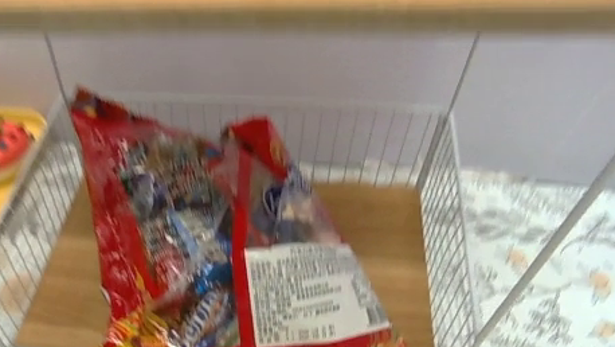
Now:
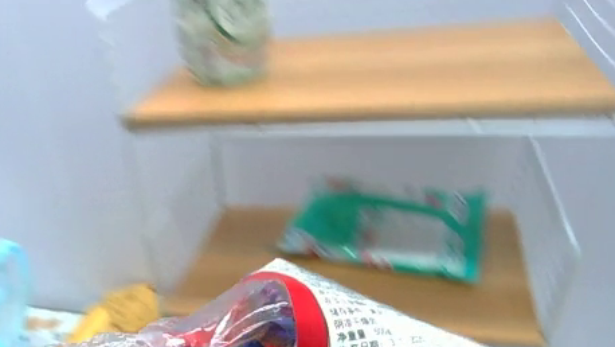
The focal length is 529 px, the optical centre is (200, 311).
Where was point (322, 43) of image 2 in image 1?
out of view
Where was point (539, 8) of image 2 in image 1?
out of view
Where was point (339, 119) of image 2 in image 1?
out of view
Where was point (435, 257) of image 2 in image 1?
out of view
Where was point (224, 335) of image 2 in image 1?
moved
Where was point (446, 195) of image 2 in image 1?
out of view
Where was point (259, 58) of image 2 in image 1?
out of view
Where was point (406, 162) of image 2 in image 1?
out of view
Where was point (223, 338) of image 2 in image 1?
moved
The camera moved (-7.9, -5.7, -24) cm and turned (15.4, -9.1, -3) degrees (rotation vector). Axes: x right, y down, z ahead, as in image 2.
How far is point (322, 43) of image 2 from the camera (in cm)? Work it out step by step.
Same point in image 1: out of view, so can't triangulate
Depth ≈ 43.3 cm
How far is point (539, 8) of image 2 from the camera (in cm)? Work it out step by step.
Same point in image 1: out of view, so can't triangulate
Depth ≈ 41.8 cm
